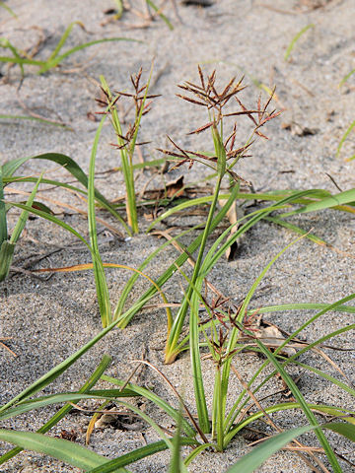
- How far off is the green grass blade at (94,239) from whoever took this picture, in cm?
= 75.9
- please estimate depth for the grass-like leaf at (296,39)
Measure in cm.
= 116.4
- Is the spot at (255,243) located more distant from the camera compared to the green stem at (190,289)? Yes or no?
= Yes
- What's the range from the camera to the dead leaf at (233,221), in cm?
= 86.1
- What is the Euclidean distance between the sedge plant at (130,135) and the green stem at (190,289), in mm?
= 156
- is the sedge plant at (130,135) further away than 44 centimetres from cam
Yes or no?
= Yes
